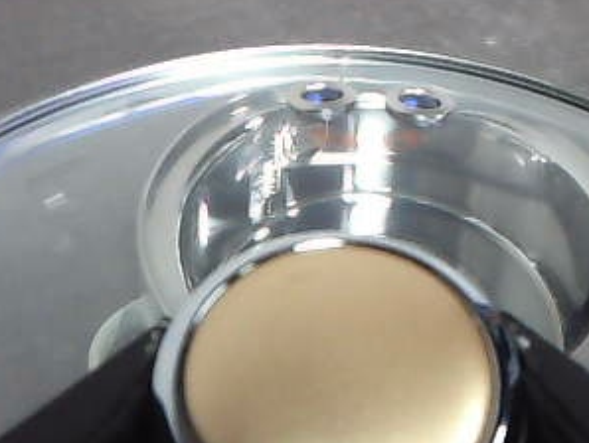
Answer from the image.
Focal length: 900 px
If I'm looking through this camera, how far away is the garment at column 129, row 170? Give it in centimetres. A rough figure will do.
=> No garment in view.
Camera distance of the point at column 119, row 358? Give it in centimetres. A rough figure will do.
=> 12
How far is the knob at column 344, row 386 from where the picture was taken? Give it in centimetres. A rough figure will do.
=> 10
